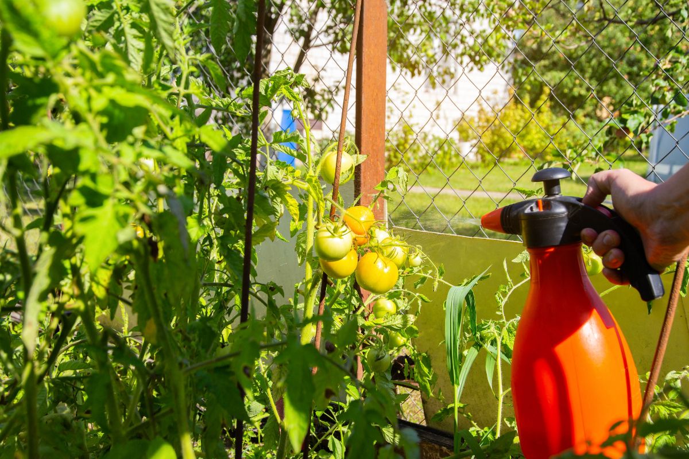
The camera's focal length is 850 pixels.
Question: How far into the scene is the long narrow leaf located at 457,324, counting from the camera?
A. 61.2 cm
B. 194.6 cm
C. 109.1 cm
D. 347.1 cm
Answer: C. 109.1 cm

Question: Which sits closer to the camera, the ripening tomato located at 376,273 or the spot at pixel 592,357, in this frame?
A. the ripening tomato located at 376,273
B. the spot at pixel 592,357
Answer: B. the spot at pixel 592,357

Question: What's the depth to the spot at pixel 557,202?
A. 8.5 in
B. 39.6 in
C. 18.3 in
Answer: B. 39.6 in

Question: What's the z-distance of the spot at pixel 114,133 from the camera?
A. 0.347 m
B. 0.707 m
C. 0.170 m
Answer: B. 0.707 m

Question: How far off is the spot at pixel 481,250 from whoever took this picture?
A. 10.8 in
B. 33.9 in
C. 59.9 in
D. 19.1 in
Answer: C. 59.9 in

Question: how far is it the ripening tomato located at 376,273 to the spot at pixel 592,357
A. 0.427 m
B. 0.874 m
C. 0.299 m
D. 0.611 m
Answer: C. 0.299 m

